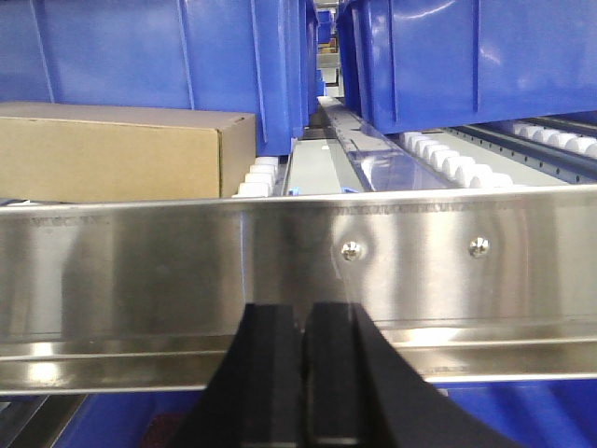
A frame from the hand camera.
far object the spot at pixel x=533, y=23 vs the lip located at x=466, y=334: spot at pixel x=533, y=23
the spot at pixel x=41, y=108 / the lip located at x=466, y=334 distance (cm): 35.6
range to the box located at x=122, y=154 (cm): 29.9
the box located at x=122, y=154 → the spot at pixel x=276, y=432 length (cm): 26.5
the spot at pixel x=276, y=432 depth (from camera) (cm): 6.8
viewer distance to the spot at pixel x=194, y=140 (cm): 29.3
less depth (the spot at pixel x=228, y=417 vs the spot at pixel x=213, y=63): spot at pixel x=228, y=417
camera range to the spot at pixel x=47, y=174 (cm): 30.7
